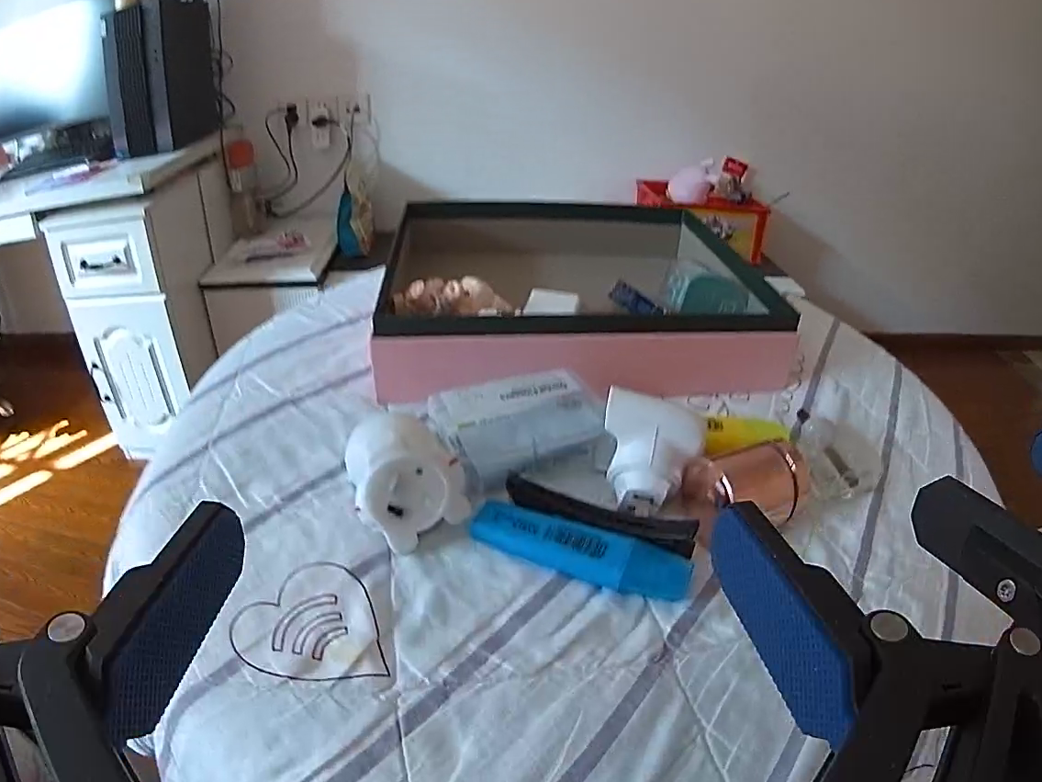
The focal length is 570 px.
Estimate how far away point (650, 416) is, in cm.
26.0
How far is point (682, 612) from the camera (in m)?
0.21
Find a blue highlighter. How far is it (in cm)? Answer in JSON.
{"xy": [600, 557], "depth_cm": 22.3}
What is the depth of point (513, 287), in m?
0.47
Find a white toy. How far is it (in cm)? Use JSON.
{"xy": [406, 478], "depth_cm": 23.4}
